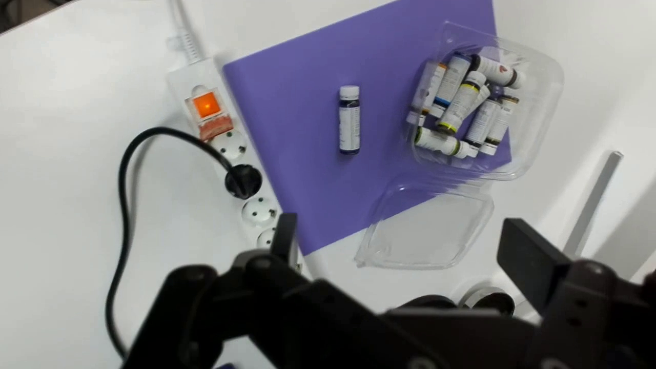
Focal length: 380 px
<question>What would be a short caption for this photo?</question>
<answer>Gripper above small bottles and a power strip</answer>
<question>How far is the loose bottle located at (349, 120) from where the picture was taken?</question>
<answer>around 16.9 inches</answer>
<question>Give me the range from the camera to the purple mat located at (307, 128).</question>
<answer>around 17.5 inches</answer>
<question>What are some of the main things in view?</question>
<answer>Small bottles, clear plastic container, purple sheet, power strip, black cable, gripper</answer>
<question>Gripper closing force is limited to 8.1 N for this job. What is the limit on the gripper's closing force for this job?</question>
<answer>The closing force is limited to 8.1 N.</answer>
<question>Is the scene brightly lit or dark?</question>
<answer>The scene is brightly lit, with a pale white work surface.</answer>
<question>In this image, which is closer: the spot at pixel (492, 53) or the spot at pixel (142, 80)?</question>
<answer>the spot at pixel (142, 80)</answer>
